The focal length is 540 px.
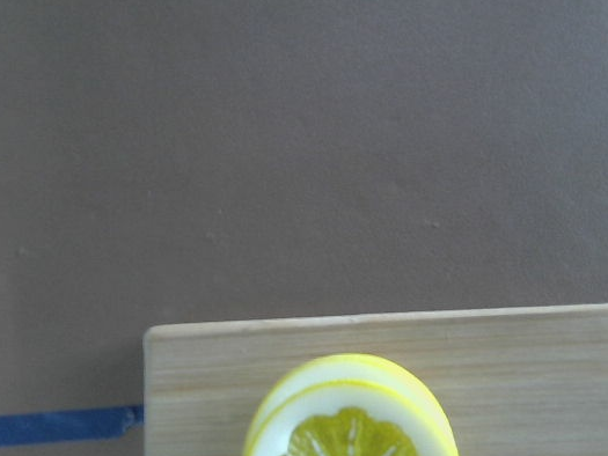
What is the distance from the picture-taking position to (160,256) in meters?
0.184

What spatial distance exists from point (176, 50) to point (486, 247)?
0.129m

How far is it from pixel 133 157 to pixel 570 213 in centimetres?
15.1

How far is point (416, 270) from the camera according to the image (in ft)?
0.589

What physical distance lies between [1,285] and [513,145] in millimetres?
183

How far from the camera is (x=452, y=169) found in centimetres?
18.4

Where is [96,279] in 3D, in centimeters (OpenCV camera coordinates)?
(-7.1, 1.8, 18.4)

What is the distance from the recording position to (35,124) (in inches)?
7.59

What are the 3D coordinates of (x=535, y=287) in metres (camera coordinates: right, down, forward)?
(0.077, 0.020, 0.177)

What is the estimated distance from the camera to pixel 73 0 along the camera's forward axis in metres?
0.199

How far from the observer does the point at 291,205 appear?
185 millimetres

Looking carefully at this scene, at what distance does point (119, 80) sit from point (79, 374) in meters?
0.104

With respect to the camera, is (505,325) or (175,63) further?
(175,63)

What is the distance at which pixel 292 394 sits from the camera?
0.426ft

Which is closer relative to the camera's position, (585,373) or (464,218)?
(585,373)

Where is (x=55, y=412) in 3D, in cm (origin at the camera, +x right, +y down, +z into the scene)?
(-8.4, 6.2, 17.8)

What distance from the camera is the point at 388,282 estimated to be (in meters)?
0.179

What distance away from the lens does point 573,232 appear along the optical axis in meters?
0.179

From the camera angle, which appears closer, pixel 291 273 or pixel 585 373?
pixel 585 373

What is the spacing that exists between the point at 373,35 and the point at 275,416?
0.134 metres

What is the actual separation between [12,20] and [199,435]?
163 millimetres
